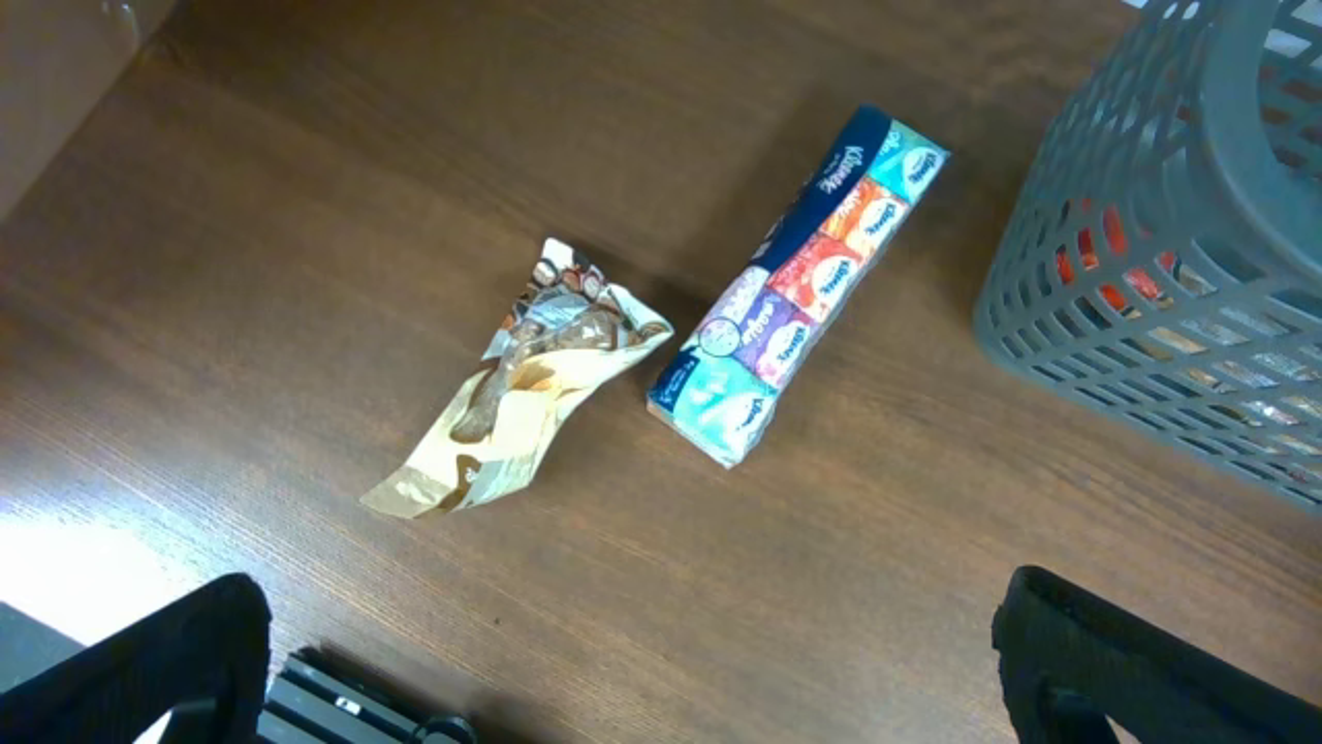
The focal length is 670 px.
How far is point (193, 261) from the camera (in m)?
0.49
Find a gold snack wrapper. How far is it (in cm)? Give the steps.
Position in the image: (581, 331)
Endpoints: (449, 509), (611, 284)
Span in the image = sqrt((611 - 449)**2 + (509 - 284)**2) = 277 px
Real span ~ 17.5 cm
Distance = focal length * real span / span in the image = 670 * 17.5 / 277 = 42.3 cm
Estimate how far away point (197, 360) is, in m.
0.47
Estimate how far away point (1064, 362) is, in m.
0.42
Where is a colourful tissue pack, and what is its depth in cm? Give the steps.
Position in the image: (713, 395)
Endpoints: (756, 251), (838, 311)
Span in the image = sqrt((838 - 756)**2 + (311 - 251)**2) = 102 px
Real span ~ 6.7 cm
Distance = focal length * real span / span in the image = 670 * 6.7 / 102 = 44.0 cm
